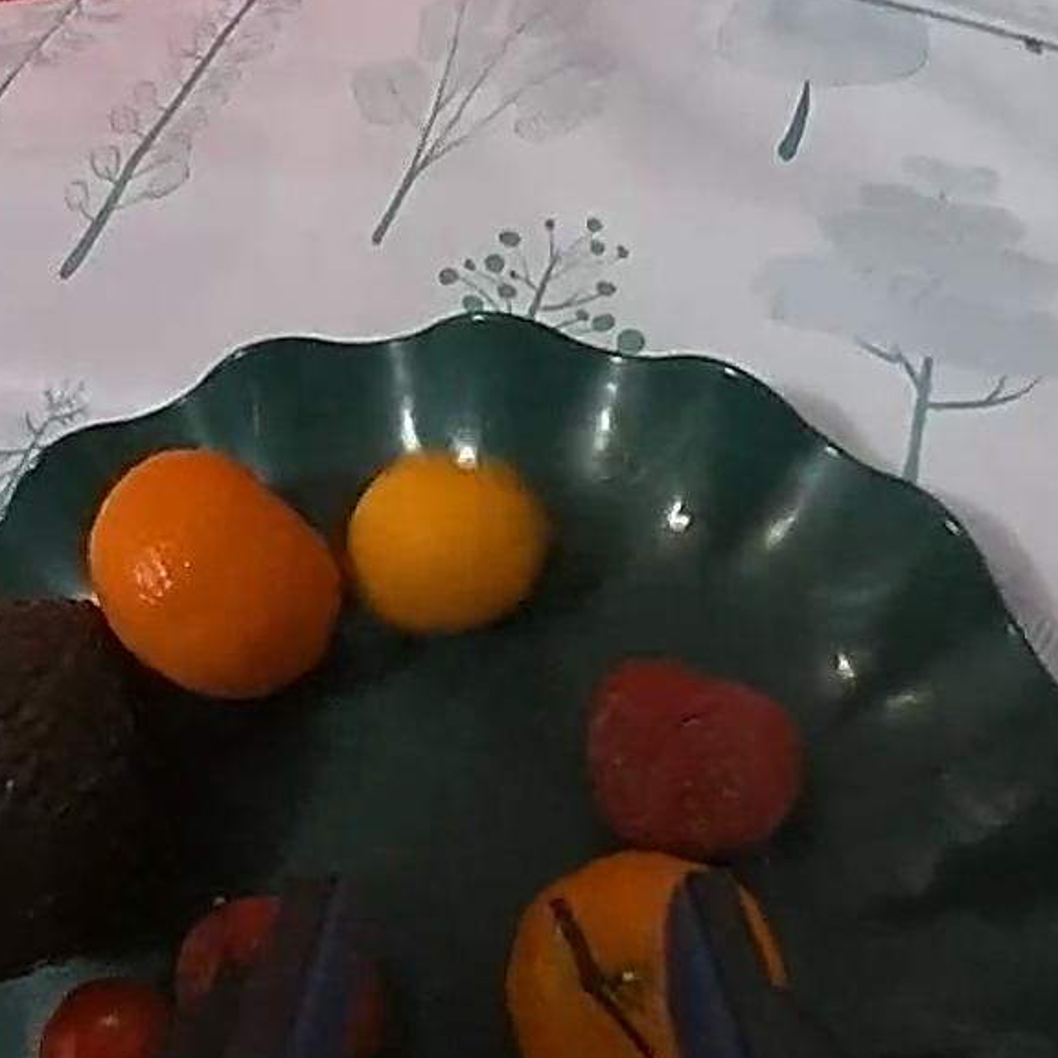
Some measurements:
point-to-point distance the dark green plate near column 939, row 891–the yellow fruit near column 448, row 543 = 97 millimetres
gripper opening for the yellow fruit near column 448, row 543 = 34 millimetres
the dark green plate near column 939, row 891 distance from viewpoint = 161 millimetres
